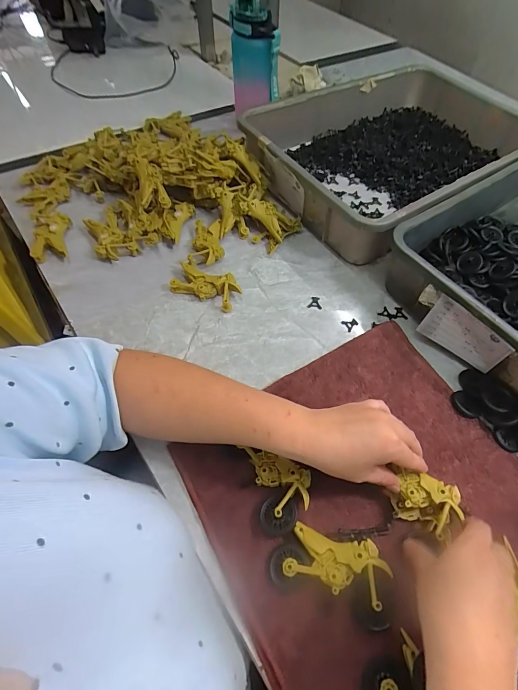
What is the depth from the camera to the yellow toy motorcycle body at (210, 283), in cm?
51.1
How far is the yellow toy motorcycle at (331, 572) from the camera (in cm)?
33.2
